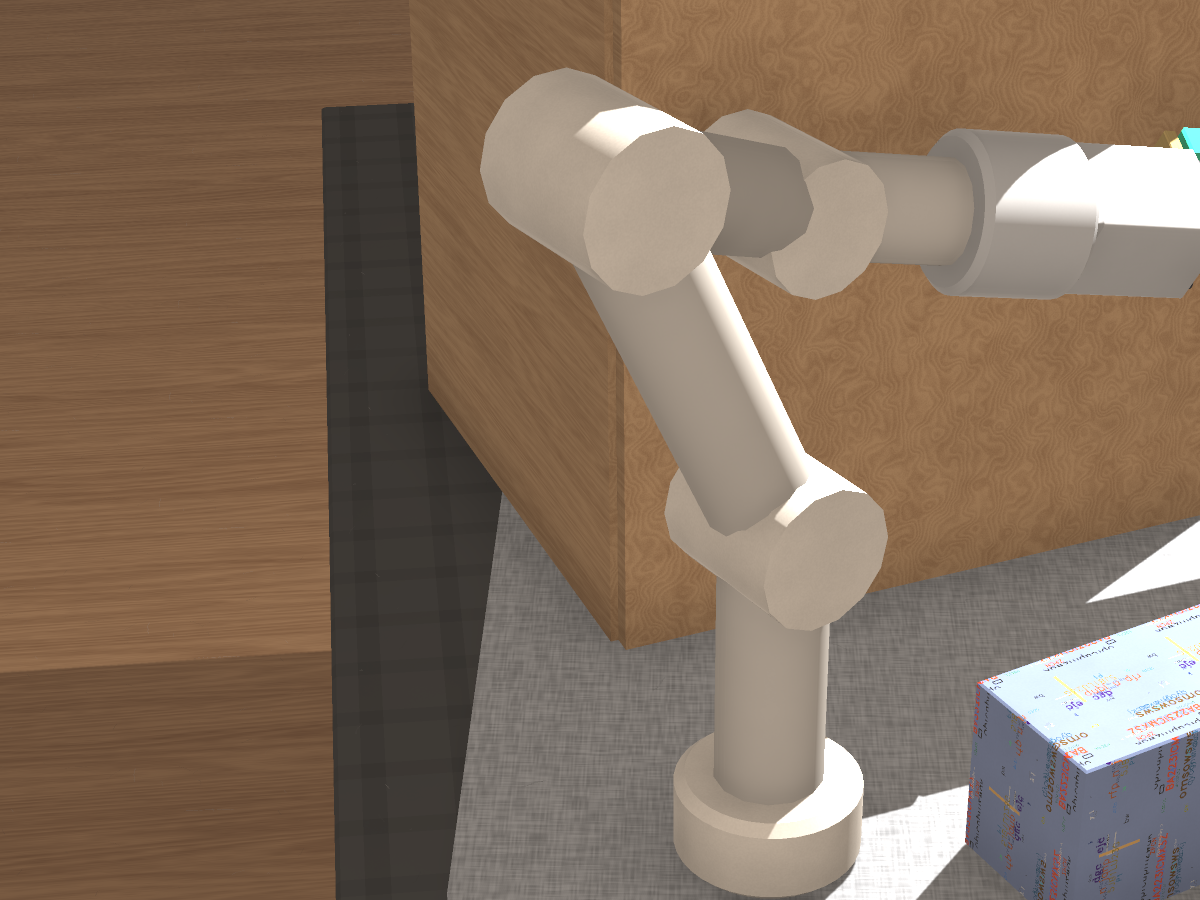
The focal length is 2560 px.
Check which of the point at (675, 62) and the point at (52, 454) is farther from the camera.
The point at (52, 454).
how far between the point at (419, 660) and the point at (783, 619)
0.25 metres.
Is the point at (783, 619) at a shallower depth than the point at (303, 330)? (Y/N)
Y.
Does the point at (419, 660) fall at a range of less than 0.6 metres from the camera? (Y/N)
N.
